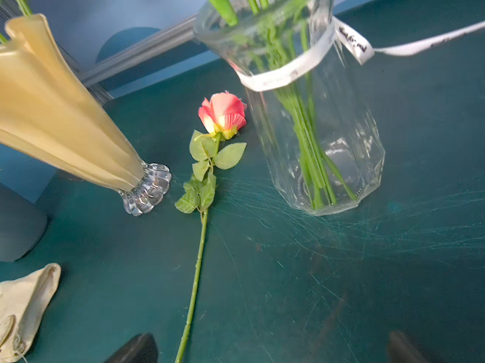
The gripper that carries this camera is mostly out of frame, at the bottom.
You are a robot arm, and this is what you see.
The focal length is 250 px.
[request] Moving forward 400 millimeters along where it's aimed, does the hand stay short of the pink rose? Answer in JSON.
[reply] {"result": false}
[request] Moving forward 400 millimeters along where it's aimed, does the hand stay short of the amber fluted vase? Answer in JSON.
[reply] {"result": false}
[request] Moving forward 400 millimeters along where it's aimed, does the hand stay short of the green stem at (x=203, y=214)? Answer in JSON.
[reply] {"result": false}
[request] Estimate the left/right move needed to align the gripper with the amber fluted vase. I need it in mm. A rough figure will do. Answer in JSON. Positive means right.
[reply] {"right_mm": -251}
[request] Align with the green stem at (x=203, y=214): left or right? Answer in JSON.
[reply] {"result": "left"}
[request] In the gripper's frame, what is the left/right and up/down move toward the pink rose? I need it in mm. A rough figure will do. Answer in JSON. Positive means right and up.
[reply] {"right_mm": -70, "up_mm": 44}
